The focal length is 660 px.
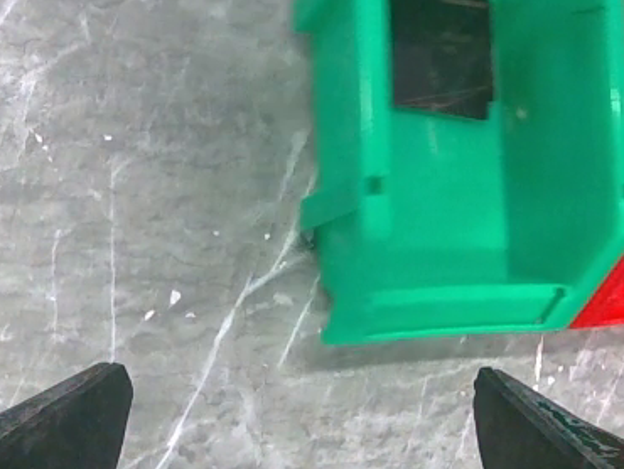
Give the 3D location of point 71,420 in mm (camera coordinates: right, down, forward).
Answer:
(-43, 33, 115)

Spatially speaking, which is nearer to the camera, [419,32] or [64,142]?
[64,142]

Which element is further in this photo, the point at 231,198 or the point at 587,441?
the point at 231,198

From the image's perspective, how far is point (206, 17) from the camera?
0.30 metres

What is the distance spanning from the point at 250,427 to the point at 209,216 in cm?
9.5

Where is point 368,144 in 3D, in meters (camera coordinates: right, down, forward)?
(0.019, -0.030, 0.230)

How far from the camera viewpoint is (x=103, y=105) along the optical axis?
28.3 cm

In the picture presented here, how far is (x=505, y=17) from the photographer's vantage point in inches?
13.01

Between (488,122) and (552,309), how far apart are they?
0.10m

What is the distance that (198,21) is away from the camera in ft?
0.98

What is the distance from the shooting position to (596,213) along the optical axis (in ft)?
0.90

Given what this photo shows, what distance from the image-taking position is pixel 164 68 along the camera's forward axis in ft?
0.96

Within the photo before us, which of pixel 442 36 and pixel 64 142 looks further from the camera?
pixel 442 36

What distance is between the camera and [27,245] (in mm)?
268

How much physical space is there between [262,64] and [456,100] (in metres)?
0.10

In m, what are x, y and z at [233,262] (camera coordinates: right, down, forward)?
(-0.035, 0.013, 0.294)

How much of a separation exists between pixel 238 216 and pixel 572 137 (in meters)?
0.15

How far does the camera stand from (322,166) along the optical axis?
12.11 inches

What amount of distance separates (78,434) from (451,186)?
9.63 inches

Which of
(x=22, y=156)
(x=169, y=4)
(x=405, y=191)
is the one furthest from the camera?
(x=405, y=191)

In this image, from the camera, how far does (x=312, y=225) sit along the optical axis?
0.964 ft

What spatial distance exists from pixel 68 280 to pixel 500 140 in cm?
21.6

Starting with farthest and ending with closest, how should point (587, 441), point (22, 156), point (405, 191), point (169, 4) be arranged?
point (405, 191)
point (169, 4)
point (22, 156)
point (587, 441)
